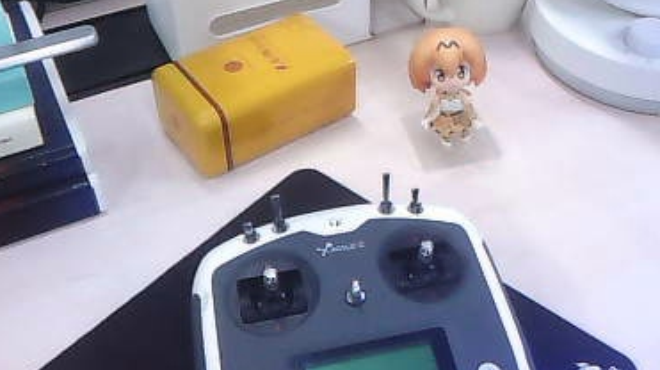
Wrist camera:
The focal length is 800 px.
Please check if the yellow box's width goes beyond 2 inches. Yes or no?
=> Yes
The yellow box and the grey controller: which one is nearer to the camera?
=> The grey controller
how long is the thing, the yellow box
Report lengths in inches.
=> 6.0 inches
